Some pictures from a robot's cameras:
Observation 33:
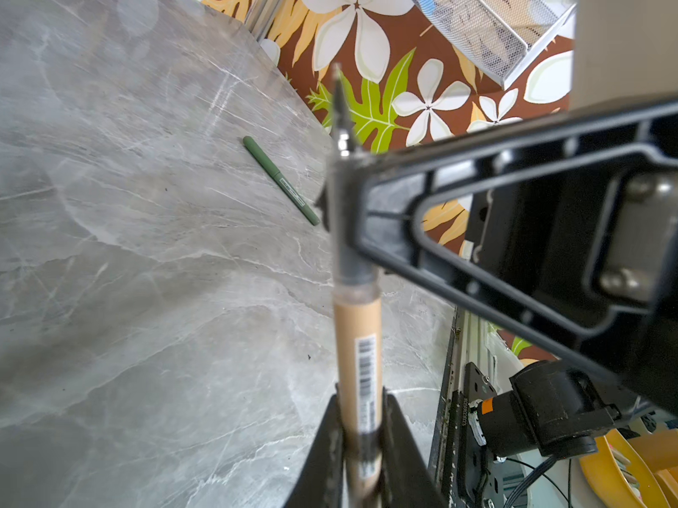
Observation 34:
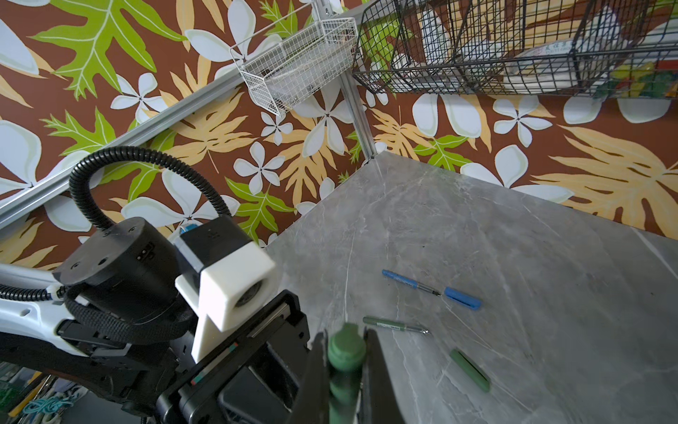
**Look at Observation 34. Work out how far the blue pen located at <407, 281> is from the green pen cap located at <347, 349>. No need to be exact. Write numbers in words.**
forty-three centimetres

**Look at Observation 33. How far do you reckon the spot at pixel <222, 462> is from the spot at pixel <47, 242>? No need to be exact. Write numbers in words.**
seventeen centimetres

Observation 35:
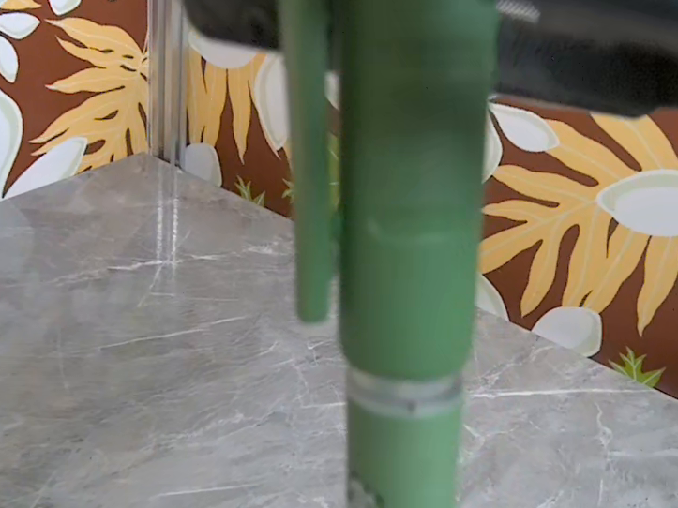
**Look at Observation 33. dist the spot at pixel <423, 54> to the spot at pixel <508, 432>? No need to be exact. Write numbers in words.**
fifty-nine centimetres

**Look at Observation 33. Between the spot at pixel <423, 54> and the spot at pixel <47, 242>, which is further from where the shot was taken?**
the spot at pixel <423, 54>

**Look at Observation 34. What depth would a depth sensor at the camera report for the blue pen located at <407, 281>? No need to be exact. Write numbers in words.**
forty-seven centimetres

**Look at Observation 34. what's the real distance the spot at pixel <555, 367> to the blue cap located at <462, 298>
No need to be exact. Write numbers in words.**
thirteen centimetres

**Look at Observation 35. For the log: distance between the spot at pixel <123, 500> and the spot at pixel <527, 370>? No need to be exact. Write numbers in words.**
thirty-six centimetres

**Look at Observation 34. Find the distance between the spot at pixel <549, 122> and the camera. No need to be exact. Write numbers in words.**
forty centimetres

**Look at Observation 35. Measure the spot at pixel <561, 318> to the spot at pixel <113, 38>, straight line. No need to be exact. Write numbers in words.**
fifty-seven centimetres

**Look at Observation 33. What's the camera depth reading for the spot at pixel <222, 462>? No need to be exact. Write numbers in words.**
nineteen centimetres

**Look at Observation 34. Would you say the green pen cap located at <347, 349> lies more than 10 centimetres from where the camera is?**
no

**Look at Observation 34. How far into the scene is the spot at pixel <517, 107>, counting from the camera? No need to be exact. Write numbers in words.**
forty-three centimetres

